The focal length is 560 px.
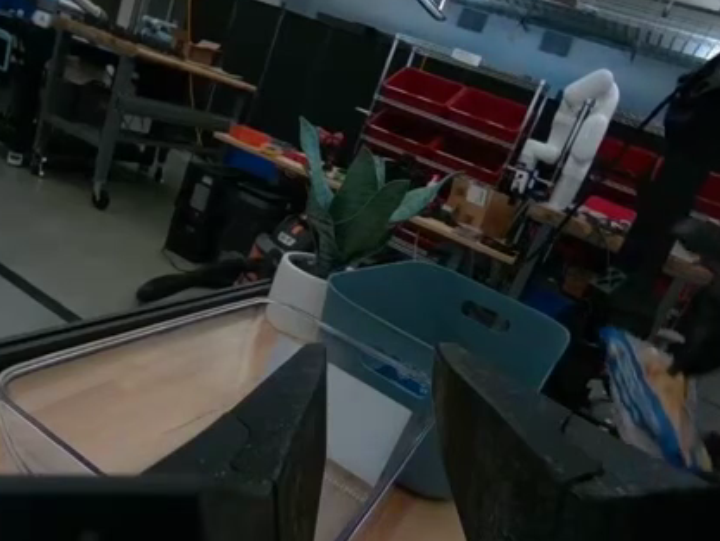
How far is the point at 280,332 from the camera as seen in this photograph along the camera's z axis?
1.974 ft

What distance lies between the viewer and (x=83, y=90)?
3545 millimetres

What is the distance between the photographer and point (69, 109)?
11.784 ft

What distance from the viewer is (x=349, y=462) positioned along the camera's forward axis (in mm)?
411

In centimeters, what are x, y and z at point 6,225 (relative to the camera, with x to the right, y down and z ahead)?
(-174.7, -22.1, 267.4)

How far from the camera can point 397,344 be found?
1.309 ft

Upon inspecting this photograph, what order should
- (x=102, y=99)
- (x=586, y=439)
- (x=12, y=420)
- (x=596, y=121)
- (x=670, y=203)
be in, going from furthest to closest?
(x=102, y=99) > (x=596, y=121) > (x=670, y=203) > (x=12, y=420) > (x=586, y=439)

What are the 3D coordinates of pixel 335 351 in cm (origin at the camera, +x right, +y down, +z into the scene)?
(-1.9, 6.2, 42.5)

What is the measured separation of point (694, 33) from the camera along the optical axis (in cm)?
439.1

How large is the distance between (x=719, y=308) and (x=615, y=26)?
16.107 ft

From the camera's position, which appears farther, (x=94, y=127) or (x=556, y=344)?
(x=94, y=127)

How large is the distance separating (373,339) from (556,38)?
5.037m

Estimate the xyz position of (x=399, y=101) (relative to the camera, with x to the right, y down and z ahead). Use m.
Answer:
(0.275, -1.187, 3.956)

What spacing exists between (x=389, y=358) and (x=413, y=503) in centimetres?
11.4

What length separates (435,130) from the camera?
12.812 ft

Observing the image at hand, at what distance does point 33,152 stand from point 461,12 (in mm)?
3646

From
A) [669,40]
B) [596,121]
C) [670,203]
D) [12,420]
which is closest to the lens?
[12,420]

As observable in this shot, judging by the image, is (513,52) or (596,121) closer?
(596,121)

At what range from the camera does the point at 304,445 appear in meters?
0.076

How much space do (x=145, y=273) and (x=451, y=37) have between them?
3.563 metres

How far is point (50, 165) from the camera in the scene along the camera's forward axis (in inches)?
146.68

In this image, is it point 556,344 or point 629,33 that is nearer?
point 556,344

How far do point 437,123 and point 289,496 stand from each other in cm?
394.4
